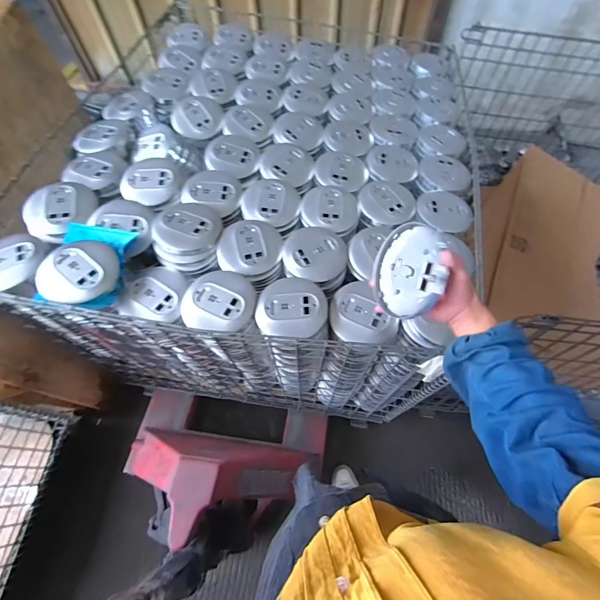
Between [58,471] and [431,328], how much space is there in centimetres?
133.5

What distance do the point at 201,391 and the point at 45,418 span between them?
0.48 metres

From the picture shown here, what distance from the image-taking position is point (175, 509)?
2.739 feet

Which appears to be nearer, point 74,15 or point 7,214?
point 7,214

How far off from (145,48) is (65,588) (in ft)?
5.86

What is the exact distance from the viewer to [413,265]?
1.500 ft

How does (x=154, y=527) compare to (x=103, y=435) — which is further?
(x=103, y=435)

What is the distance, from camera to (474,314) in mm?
430

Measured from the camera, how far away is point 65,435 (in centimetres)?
124.0

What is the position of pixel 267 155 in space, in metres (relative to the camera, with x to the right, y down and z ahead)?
(-0.079, -0.370, 0.838)

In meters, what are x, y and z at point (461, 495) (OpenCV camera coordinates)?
(0.631, 0.755, 1.215)

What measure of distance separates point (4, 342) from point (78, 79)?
2.04 m

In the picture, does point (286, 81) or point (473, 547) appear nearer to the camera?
point (473, 547)

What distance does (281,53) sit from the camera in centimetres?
109.8

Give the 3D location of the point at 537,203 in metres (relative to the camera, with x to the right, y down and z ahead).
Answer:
(0.934, -0.380, 1.191)

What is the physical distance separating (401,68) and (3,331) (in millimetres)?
1478

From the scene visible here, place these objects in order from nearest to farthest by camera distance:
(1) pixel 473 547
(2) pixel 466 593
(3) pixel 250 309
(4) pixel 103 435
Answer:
(2) pixel 466 593 < (1) pixel 473 547 < (3) pixel 250 309 < (4) pixel 103 435

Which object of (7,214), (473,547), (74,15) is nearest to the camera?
(473,547)

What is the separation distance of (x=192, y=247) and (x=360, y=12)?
172.5 cm

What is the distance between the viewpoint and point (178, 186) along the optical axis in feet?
2.64

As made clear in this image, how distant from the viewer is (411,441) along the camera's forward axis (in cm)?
130.8

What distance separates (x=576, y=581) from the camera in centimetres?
19.4

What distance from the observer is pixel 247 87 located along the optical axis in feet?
3.22
